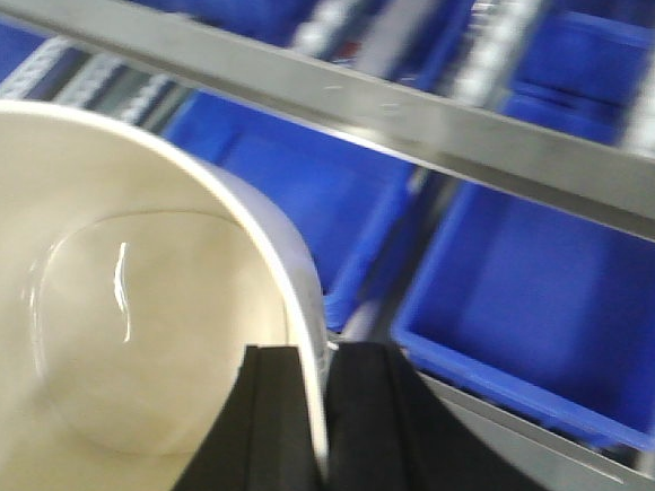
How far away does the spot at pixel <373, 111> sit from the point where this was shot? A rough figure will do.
503 millimeters.
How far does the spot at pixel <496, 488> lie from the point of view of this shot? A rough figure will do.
70 millimeters.
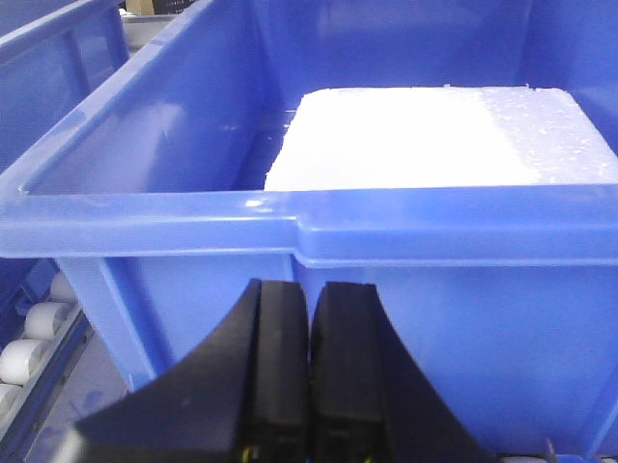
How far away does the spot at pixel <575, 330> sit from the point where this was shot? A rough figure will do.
188 millimeters.
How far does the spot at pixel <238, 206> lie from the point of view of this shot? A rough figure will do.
154 millimeters.
